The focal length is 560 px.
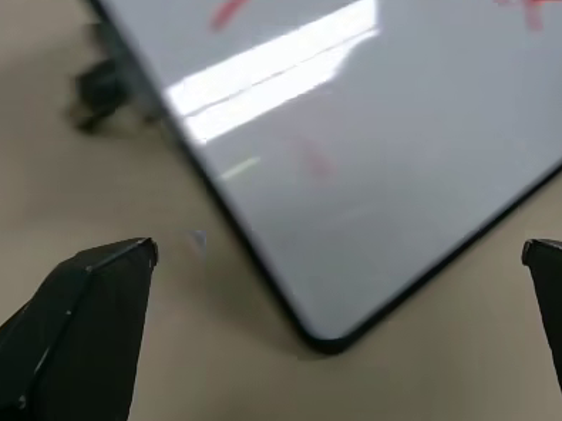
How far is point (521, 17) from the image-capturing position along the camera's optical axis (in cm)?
22.6

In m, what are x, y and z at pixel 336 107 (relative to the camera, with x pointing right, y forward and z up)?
(0.019, 0.190, 0.035)

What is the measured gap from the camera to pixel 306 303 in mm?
174

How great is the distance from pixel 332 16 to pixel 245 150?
0.058m

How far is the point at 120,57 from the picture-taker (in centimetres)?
16.4

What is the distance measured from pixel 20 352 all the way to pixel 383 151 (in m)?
0.150

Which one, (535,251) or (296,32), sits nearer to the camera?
(535,251)

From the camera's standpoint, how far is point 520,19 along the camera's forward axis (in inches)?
8.89

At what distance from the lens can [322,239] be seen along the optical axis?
0.591 ft

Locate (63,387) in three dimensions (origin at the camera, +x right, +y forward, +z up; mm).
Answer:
(-25, 66, -21)

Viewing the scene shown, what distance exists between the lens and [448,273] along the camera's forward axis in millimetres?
207

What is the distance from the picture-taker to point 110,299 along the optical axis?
0.081 meters

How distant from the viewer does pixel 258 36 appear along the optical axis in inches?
7.14

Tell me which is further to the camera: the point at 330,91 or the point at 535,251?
the point at 330,91

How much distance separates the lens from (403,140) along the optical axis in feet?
0.651

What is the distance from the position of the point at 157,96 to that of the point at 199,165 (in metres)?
0.024

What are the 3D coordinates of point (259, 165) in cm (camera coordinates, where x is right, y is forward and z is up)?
(-0.7, 17.6, 1.4)

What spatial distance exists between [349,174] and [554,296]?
0.332ft

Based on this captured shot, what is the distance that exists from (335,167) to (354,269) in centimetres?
3.5

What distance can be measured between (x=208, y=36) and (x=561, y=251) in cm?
12.4
